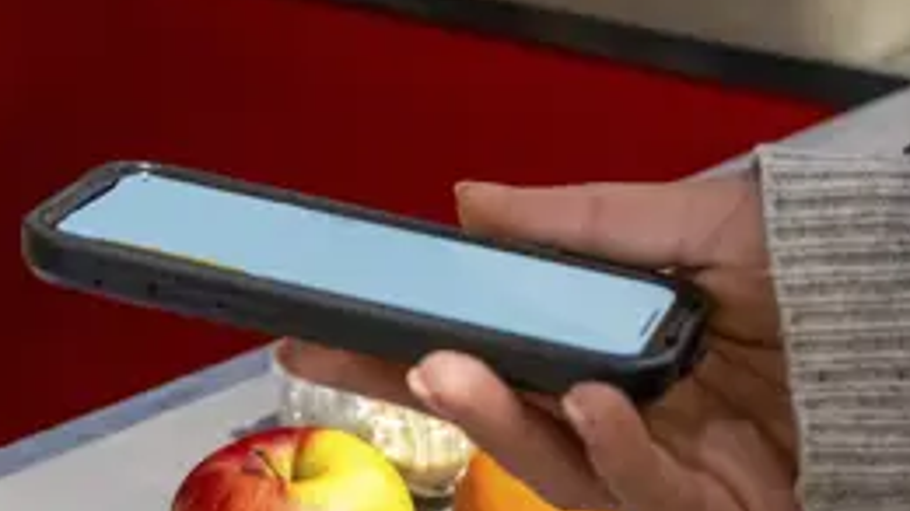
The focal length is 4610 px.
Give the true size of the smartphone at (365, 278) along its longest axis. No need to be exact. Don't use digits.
sixteen centimetres
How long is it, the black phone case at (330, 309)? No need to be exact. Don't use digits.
sixteen centimetres
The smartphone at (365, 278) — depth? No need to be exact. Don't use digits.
one hundred eleven centimetres
